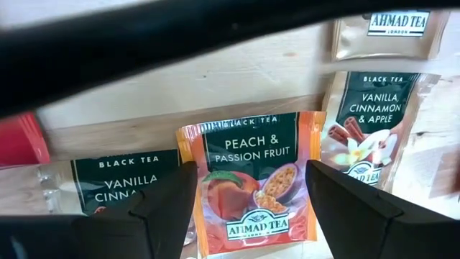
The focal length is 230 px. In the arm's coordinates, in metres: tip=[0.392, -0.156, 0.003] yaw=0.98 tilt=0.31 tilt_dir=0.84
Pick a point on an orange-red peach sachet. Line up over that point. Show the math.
Orange-red peach sachet: pixel (251, 179)
Where the gripper would land: (253, 172)
Offset right in the picture ≈ -0.001 m
Offset up in the picture ≈ -0.004 m
Picture right, in the arm's axes = (cos(yaw), sin(yaw)) = (cos(0.98), sin(0.98)) = (0.557, 0.830)
Picture up, in the arm's axes = (-sin(yaw), cos(yaw)) = (-0.830, 0.557)
Move = offset right × picture right + offset up × picture up = -0.001 × (0.557, 0.830) + (-0.004) × (-0.830, 0.557) = (0.003, -0.003) m
Target = tip + move = (0.392, -0.156) + (0.003, -0.003) = (0.395, -0.159) m
Distance to move = √(0.003² + (-0.003)²) = 0.004 m
Lined up already (within 0.02 m)? 0.004 < 0.02, so yes
